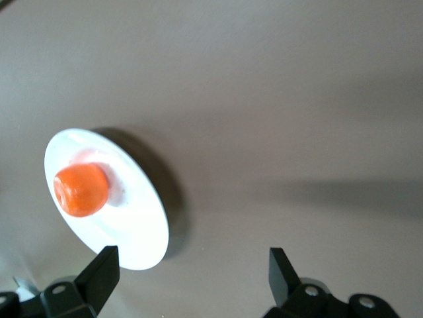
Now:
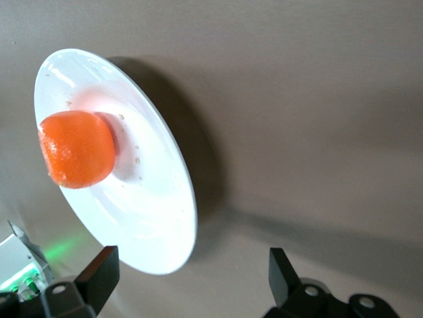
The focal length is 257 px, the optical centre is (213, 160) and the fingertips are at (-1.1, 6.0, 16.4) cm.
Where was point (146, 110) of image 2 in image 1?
[122, 156]
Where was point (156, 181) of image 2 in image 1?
[137, 201]
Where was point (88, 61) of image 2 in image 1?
[81, 134]
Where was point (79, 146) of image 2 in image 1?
[84, 187]
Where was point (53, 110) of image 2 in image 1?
[59, 167]
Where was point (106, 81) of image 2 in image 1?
[96, 143]
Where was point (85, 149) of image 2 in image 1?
[88, 188]
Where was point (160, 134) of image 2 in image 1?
[135, 169]
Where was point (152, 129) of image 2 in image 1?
[129, 167]
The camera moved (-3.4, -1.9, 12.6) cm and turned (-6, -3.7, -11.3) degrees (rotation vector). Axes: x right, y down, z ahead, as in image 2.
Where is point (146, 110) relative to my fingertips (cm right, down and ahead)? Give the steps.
Same point in image 1: (122, 156)
Lens distortion: small
Corrected for the turn = (122, 156) rotated by (6, 3.7, 11.3) degrees = (144, 113)
Disparity in y = 113 − 110 = 3 px, too small to triangulate
Estimated depth ≈ 17.9 cm
Right of the camera = (x − centre x) × depth / focal length = (146 − 213) × 17.9 / 257 = -4.7 cm
Down from the camera = (y − centre y) × depth / focal length = (110 − 160) × 17.9 / 257 = -3.5 cm
From the fingertips = (right, down, depth) − fingertips = (-4.7, -3.5, 17.9) − (-1.1, 6.0, 16.4) = (-3.6, -9.5, 1.5) cm
Would closing now pinch that exact spot? no
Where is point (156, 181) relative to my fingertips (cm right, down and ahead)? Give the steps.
Same point in image 1: (137, 201)
Lens distortion: small
Corrected for the turn = (137, 201) rotated by (6, 3.7, 11.3) degrees = (151, 160)
Disparity in y = 160 − 181 = -21 px
Pixels from centre = 160 − 160 = 0 px
Depth = (focal length × move down − pixels from centre × move ahead) / disparity = (257 × (-1.9) − 0 × 12.6) / (-21) = (-488.3 − 0) / (-21) = -488.3 / (-21) = 23.3 cm
Right of the camera = (x − centre x) × depth / focal length = (156 − 213) × 23.3 / 257 = -5.2 cm
Down from the camera = (y − centre y) × depth / focal length = (181 − 160) × 23.3 / 257 = 1.9 cm
From the fingertips = (right, down, depth) − fingertips = (-5.2, 1.9, 23.3) − (-1.1, 6.0, 16.4) = (-4.1, -4.1, 6.9) cm
Would closing now pinch that exact spot? no
